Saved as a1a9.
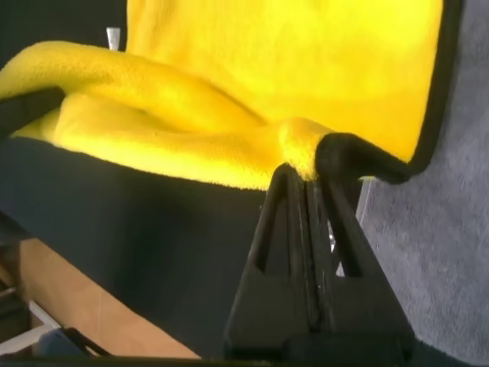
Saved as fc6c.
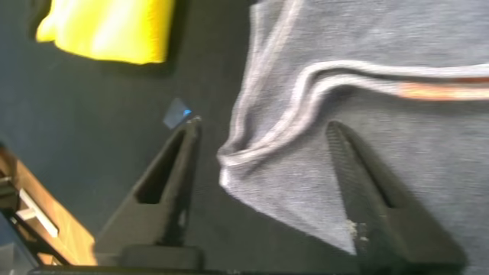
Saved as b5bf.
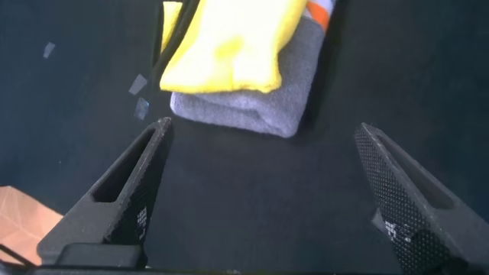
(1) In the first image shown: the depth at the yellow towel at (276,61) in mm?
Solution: Approx. 236 mm.
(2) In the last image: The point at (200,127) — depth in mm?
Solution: Approx. 313 mm.
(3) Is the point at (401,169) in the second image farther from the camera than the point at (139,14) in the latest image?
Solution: No.
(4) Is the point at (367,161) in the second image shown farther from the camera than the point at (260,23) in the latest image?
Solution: No.
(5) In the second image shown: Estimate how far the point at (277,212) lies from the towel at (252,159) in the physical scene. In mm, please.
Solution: Approx. 43 mm.
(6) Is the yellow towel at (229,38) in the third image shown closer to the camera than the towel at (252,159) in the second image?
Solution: No.
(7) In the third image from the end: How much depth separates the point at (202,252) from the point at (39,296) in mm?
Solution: Approx. 1780 mm.
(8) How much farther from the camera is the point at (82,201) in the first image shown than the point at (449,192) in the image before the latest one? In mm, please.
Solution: 297 mm.
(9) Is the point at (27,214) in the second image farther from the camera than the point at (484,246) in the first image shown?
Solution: Yes.
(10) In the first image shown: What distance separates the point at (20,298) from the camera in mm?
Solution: Approx. 2184 mm.
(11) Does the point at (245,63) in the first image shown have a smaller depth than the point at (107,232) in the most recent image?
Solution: No.
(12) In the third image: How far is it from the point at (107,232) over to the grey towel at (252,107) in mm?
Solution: Approx. 198 mm.
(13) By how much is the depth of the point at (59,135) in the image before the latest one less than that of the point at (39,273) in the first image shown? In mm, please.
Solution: 1738 mm.
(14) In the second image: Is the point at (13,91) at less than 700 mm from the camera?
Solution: Yes.
